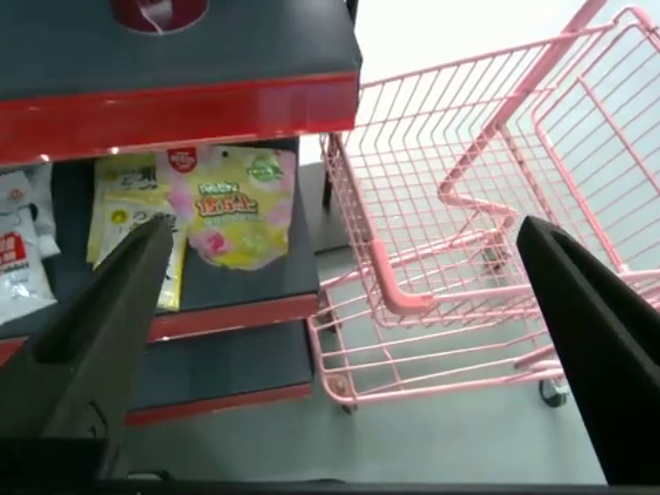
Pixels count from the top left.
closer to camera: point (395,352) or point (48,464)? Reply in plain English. Point (48,464) is nearer the lens.
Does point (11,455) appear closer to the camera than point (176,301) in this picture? Yes.
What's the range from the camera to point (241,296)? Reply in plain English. Around 0.658 m.
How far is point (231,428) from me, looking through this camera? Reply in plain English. It's 1.048 m away.
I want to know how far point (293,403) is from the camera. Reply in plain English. Approximately 1.083 m.
